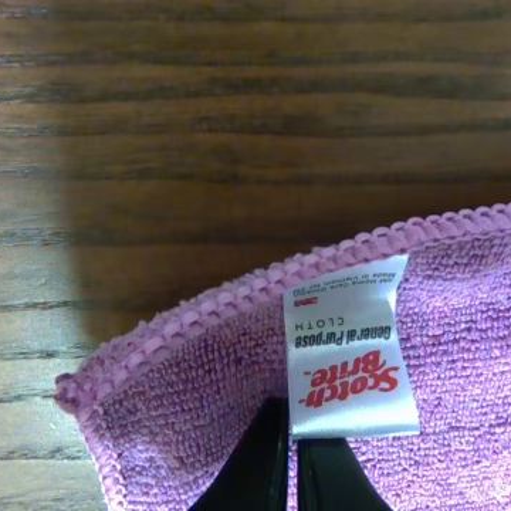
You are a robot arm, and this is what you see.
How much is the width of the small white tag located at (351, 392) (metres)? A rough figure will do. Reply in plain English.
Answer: In reality, the small white tag located at (351, 392) is 0.02 m wide.
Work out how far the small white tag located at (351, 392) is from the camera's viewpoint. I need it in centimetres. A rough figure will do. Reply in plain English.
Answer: From the lens, the small white tag located at (351, 392) is about 8 cm away.
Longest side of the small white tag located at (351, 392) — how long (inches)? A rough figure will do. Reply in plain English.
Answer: The longest measurement of the small white tag located at (351, 392) is around 1 in.
